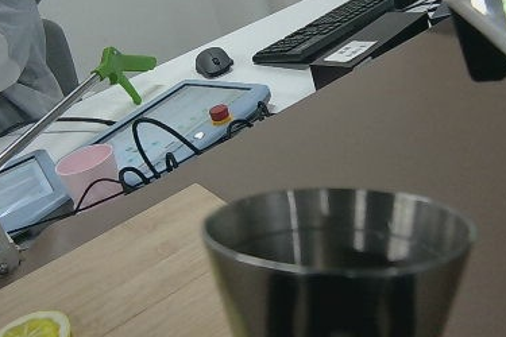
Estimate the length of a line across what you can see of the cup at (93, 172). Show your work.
Actual size ≈ 6.9 cm
Edges: (65, 185), (115, 163)
Apparent size = √((115 - 65)² + (185 - 163)²) = 55 px
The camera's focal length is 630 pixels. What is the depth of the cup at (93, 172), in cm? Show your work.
Distance from the camera = focal length · actual size / apparent size = 630 · 6.9 / 55 = 79.0 cm
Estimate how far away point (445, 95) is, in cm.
66.9
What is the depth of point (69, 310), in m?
0.459
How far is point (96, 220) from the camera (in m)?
0.596
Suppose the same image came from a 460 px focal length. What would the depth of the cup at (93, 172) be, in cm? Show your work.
Distance from the camera = focal length · actual size / apparent size = 460 · 6.9 / 55 = 57.7 cm
